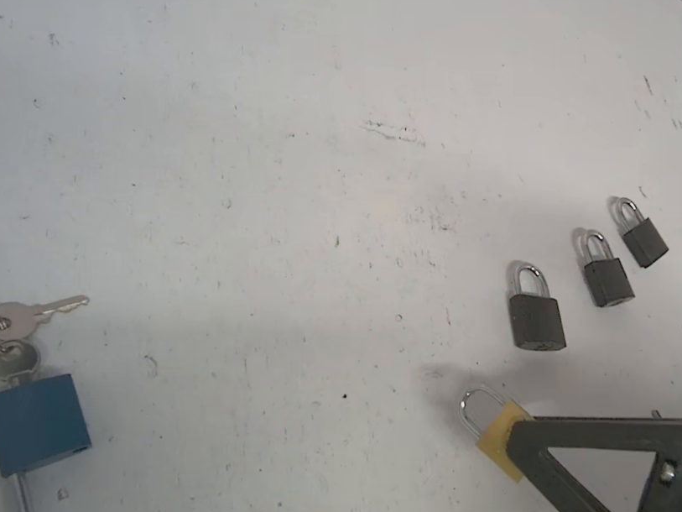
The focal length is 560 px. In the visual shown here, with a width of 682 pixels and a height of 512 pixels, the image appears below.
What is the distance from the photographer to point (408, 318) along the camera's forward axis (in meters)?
0.29

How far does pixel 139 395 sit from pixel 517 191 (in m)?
0.25

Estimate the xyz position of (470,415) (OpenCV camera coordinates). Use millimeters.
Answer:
(66, 76, 272)

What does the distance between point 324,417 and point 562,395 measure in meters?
0.14

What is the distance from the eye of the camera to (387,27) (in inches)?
15.21

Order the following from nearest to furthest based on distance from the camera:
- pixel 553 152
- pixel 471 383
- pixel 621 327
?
pixel 471 383, pixel 621 327, pixel 553 152

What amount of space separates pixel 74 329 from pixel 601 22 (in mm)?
511

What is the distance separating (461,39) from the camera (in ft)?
1.36

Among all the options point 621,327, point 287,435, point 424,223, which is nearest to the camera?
point 287,435

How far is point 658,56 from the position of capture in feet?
1.78

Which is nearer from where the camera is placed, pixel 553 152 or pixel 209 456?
pixel 209 456

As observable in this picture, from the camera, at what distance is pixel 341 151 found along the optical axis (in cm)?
32.0

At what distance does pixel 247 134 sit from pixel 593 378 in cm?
23.2

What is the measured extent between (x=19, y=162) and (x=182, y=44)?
99 millimetres

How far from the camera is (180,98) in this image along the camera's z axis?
0.976 ft

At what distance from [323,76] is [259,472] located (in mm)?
211

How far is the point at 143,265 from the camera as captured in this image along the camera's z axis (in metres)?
0.25

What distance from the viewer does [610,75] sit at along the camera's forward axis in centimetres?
48.4

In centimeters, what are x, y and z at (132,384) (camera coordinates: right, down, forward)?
(-7.5, 4.7, 22.8)

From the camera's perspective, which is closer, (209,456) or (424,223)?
(209,456)

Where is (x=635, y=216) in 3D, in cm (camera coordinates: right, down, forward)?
(22.9, -2.9, 40.3)

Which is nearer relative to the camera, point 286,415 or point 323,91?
point 286,415

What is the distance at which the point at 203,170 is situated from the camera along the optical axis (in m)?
0.28
